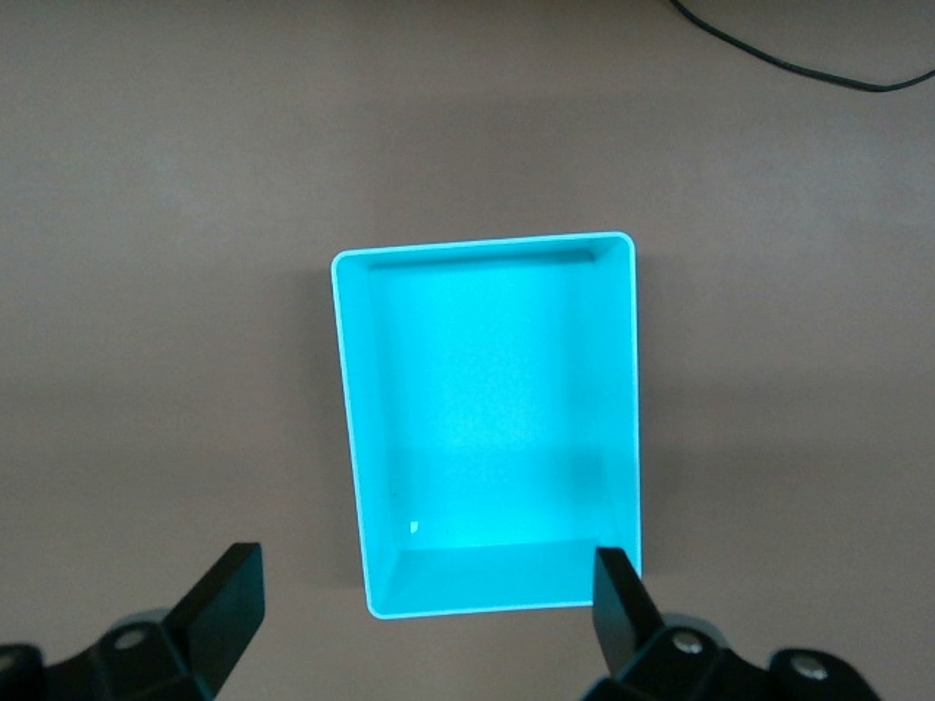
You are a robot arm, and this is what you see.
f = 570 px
How far does the hand need to go straight ahead to be even with the turquoise bin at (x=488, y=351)? Measure in mm. Number only.
398

teleop check: sideways distance from claw to the turquoise bin? Measure in mm. Number only. Count right as positive.
32

In the tool frame, where vertically is the turquoise bin compared with the gripper's line of pointing? Measure in mm. Number only. Positive means down.
-15

